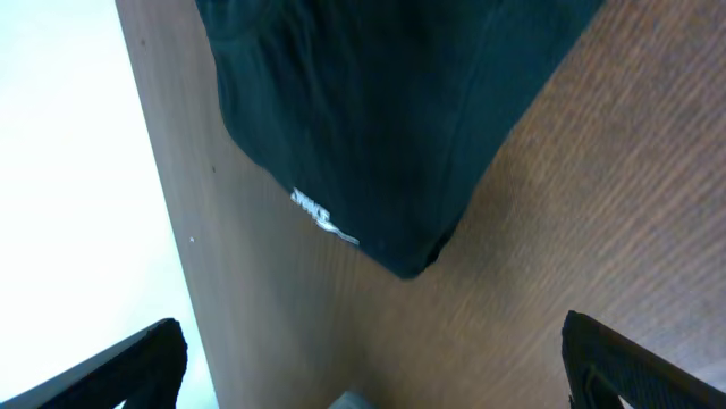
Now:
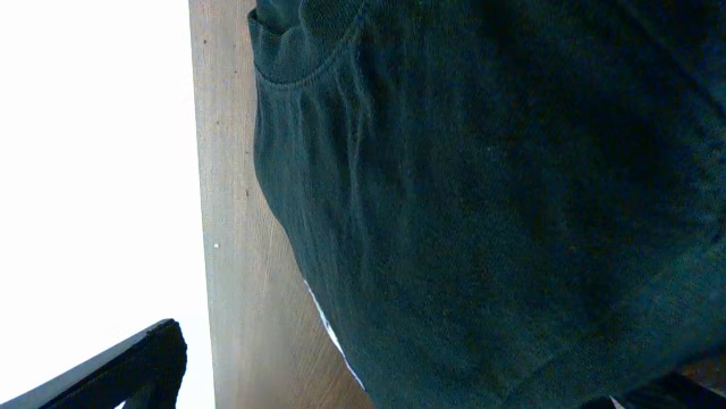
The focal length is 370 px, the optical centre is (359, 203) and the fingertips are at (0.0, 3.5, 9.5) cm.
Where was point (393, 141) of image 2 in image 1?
[331, 36]
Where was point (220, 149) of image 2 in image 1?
[177, 139]
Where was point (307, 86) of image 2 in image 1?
[261, 28]
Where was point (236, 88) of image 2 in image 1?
[184, 77]
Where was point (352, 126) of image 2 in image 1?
[301, 41]
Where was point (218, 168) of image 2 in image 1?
[179, 160]
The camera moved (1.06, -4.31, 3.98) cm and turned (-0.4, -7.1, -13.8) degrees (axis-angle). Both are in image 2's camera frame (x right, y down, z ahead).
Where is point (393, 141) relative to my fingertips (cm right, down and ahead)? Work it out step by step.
Match in image 1: (331, 36)
Lens distortion: small
Corrected for the turn = (331, 36) rotated by (0.4, 7.1, 13.8) degrees = (418, 36)
Disparity in y = 36 - 141 = -105 px
Pixels from centre = 36 - 203 = -167 px
Depth = (focal length × move down - pixels from centre × move ahead) / disparity = (370 × (-4.31) - (-167) × 3.98) / (-105) = (-1594.7 - (-664.66)) / (-105) = -930.04 / (-105) = 8.9 cm
Right of the camera = (x - centre x) × depth / focal length = (393 - 359) × 8.9 / 370 = 0.8 cm
Down from the camera = (y - centre y) × depth / focal length = (141 - 203) × 8.9 / 370 = -1.5 cm
Offset = (right, down, depth) - fingertips = (0.8, -1.5, 8.9) - (0.0, 3.5, 9.5) = (0.8, -5.0, -0.6) cm
If I closed now, would that point be between the fingertips? no
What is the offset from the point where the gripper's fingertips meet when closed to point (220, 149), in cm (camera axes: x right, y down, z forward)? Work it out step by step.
Match in image 1: (177, 139)
Lens distortion: small
Corrected for the turn = (177, 139) rotated by (0.4, 7.1, 13.8) degrees = (250, 105)
Disparity in y = 105 - 149 = -44 px
Pixels from centre = 105 - 203 = -98 px
Depth = (focal length × move down - pixels from centre × move ahead) / disparity = (370 × (-4.31) - (-98) × 3.98) / (-44) = (-1594.7 - (-390.04)) / (-44) = -1204.66 / (-44) = 27.4 cm
Right of the camera = (x - centre x) × depth / focal length = (220 - 359) × 27.4 / 370 = -10.3 cm
Down from the camera = (y - centre y) × depth / focal length = (149 - 203) × 27.4 / 370 = -4.0 cm
Offset = (right, down, depth) - fingertips = (-10.3, -4.0, 27.4) - (0.0, 3.5, 9.5) = (-10.3, -7.5, 17.9) cm
If I closed now, would that point be between the fingertips? no
